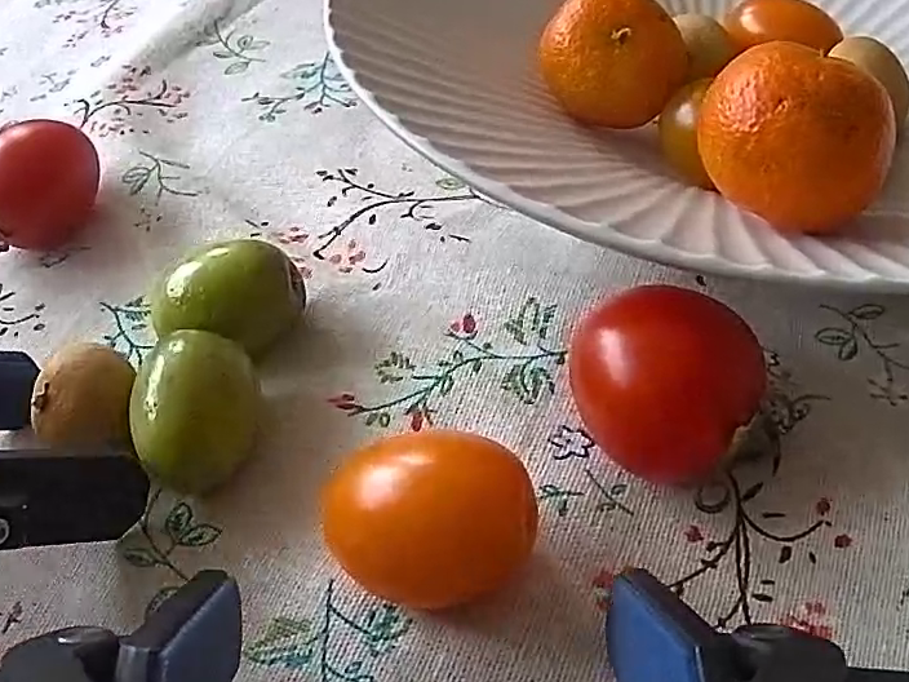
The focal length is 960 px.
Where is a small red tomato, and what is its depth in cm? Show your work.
Location: (668, 371)
Edges: (581, 319), (740, 434)
Size in pixels = sqrt((740 - 581)**2 + (434 - 319)**2) = 196 px
Real size ~ 3.6 cm
Depth = focal length * real size / size in pixels = 960 * 3.6 / 196 = 17.6 cm
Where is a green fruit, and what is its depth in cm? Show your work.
Location: (194, 412)
Edges: (179, 490), (211, 332)
Size in pixels = sqrt((211 - 179)**2 + (490 - 332)**2) = 161 px
Real size ~ 3.2 cm
Depth = focal length * real size / size in pixels = 960 * 3.2 / 161 = 19.1 cm
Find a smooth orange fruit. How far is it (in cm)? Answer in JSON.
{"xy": [797, 127], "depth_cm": 17.0}
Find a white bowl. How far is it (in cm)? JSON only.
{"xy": [438, 9], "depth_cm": 24.9}
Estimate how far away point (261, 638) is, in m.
0.167
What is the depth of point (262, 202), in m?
0.260
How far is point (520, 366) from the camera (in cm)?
20.3
